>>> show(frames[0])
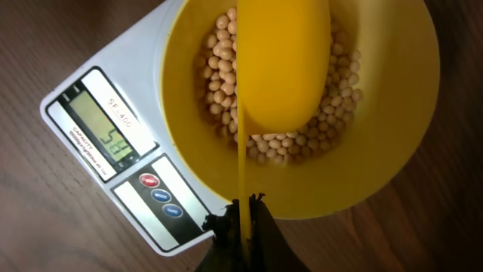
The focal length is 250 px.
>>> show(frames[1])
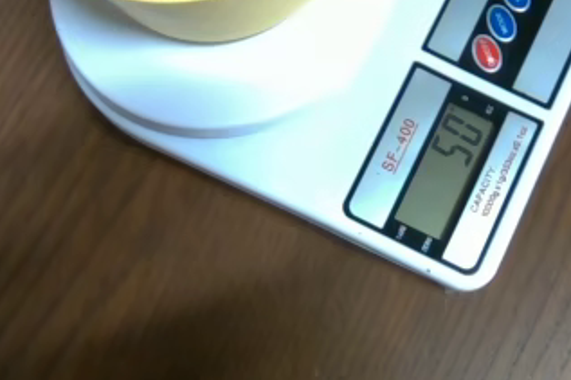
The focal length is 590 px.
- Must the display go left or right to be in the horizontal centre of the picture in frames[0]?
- Right.
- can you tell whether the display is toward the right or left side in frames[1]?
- Right.
